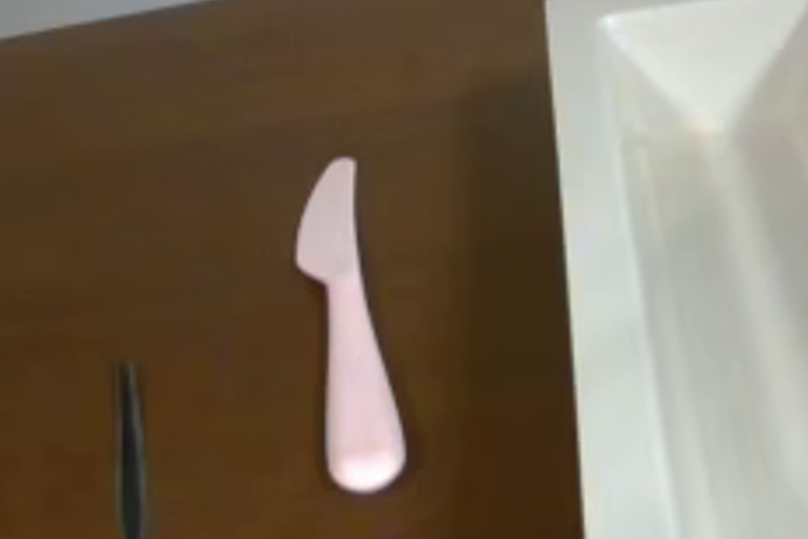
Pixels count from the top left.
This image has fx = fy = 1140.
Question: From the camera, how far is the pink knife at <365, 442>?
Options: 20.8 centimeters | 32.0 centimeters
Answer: 32.0 centimeters

